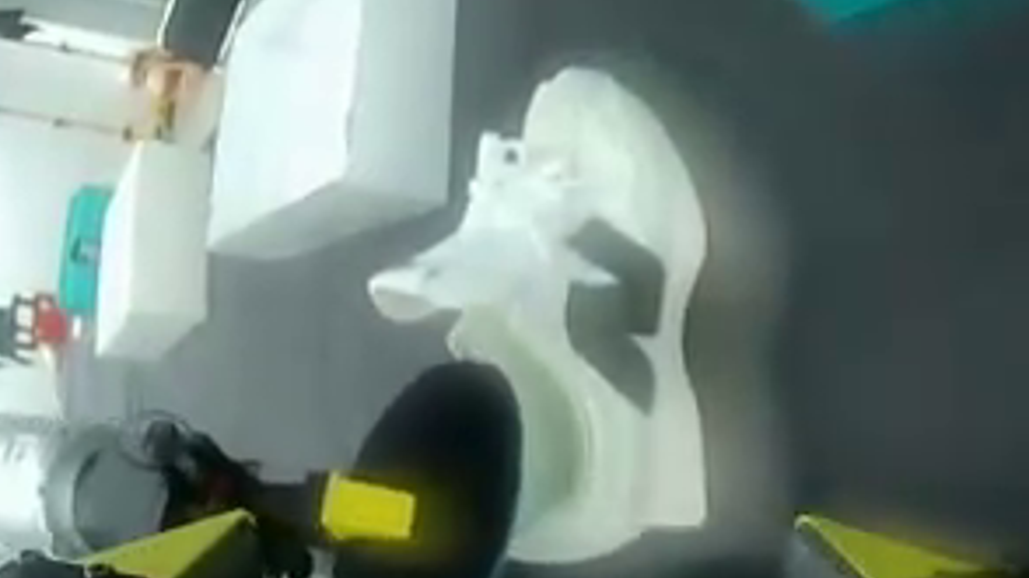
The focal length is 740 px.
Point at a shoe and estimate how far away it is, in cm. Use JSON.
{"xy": [568, 267], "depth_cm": 38.0}
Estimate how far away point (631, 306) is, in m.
0.390
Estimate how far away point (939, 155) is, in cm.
31.1
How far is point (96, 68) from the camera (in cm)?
416.4
